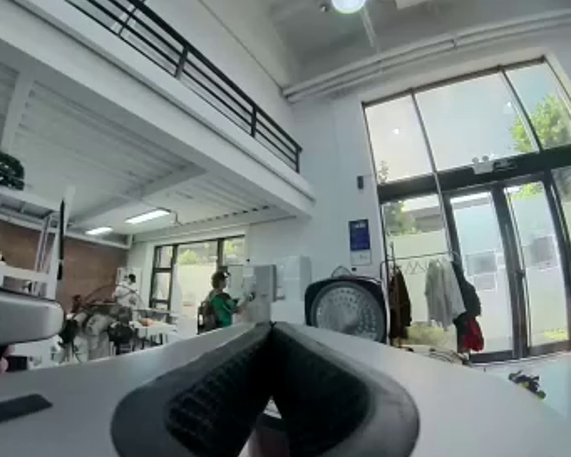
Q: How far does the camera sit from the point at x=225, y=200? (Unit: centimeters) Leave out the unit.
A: 402.1
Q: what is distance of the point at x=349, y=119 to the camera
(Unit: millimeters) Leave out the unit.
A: 4096
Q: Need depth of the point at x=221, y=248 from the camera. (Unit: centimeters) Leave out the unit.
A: 528.5
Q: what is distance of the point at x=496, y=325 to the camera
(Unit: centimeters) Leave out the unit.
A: 267.2
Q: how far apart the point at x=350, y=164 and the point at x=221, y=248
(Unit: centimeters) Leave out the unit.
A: 311.5
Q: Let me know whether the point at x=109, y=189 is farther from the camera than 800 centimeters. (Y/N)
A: N
